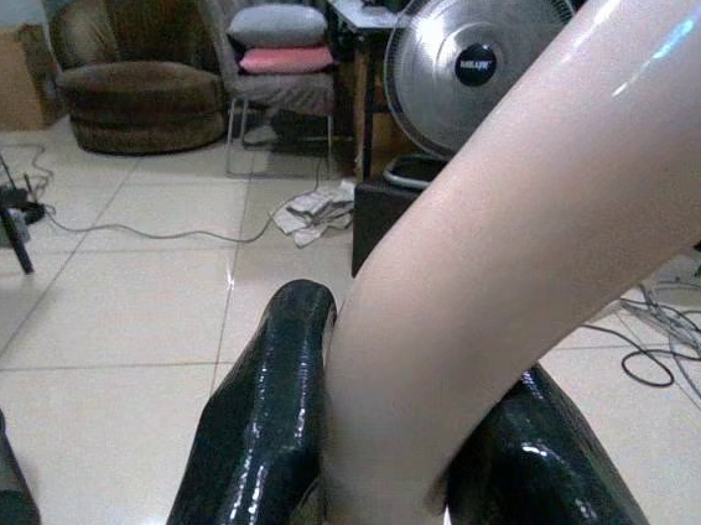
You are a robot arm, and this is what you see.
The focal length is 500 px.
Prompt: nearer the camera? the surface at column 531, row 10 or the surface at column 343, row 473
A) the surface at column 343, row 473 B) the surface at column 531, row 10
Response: A

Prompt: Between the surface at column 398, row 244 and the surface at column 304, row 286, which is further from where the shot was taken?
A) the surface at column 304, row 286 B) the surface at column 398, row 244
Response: A

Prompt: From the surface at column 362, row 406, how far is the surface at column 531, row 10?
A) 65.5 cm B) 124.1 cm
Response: B

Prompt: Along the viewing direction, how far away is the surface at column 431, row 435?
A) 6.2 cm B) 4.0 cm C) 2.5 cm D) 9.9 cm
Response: A

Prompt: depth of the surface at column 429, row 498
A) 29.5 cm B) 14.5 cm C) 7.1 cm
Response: C

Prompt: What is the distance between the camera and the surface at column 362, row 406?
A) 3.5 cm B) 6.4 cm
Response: B

